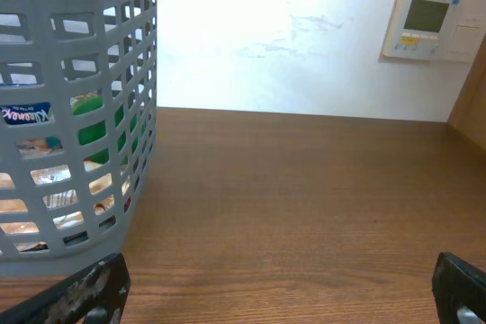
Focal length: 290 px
If I want the fingers aimed exactly at the basket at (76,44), how do I shift them without going forward?
A) left 12 cm and up 6 cm
B) right 12 cm and down 6 cm
C) left 12 cm and down 6 cm
D) right 12 cm and up 6 cm
A
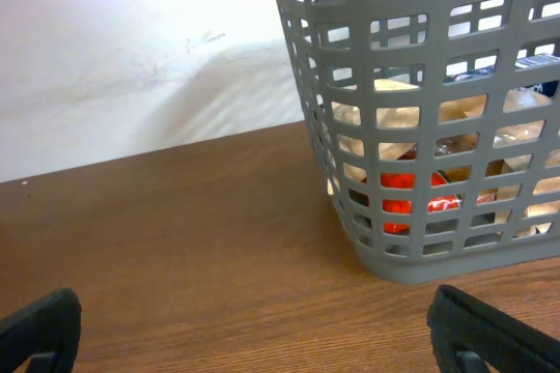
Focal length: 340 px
If I want the fingers aimed exactly at the laundry basket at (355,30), how do I shift them without going forward?
A) left 4 cm and down 7 cm
B) right 4 cm and down 7 cm
C) left 4 cm and up 7 cm
D) right 4 cm and up 7 cm
D
